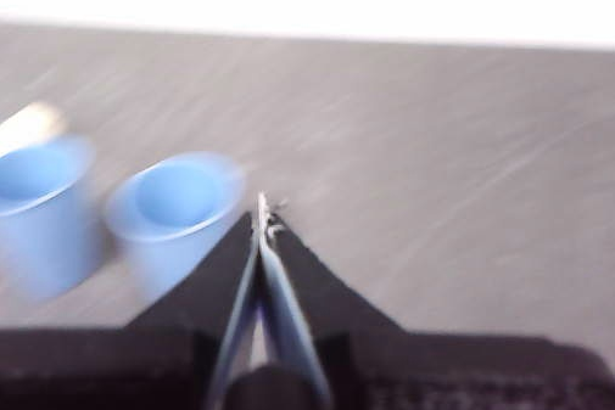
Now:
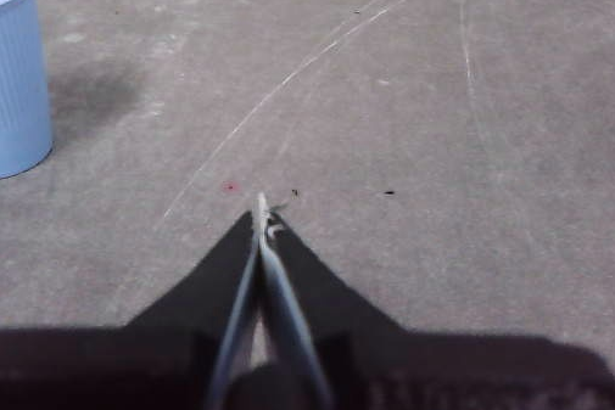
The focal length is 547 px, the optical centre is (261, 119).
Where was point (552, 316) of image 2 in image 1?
out of view
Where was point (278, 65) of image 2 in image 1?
[409, 227]
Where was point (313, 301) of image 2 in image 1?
on the gripper
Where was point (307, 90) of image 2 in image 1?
[435, 262]
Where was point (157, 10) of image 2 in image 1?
[305, 147]
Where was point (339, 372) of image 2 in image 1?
on the gripper
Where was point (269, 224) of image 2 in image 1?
on the gripper
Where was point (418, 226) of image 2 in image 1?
out of view
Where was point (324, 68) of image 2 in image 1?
[451, 236]
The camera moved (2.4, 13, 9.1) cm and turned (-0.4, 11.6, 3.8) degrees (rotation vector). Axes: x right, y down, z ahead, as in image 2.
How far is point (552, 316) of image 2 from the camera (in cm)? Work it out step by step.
Match in image 1: out of view, so can't triangulate
Depth: about 23.6 cm
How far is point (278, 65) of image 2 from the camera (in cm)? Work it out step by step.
Match in image 1: (409, 227)
Lens distortion: small
Corrected for the turn = (409, 227) rotated by (0.4, -11.6, -3.8) degrees = (301, 213)
Parallax in y = 213 - 65 = 148 px
Pixels from centre = 213 - 119 = 94 px
Depth = (focal length * move down - pixels from centre * move ahead) / parallax = (547 * 13 - 94 * 9.1) / 148 = (7111 - 855.4) / 148 = 6255.6 / 148 = 42.3 cm
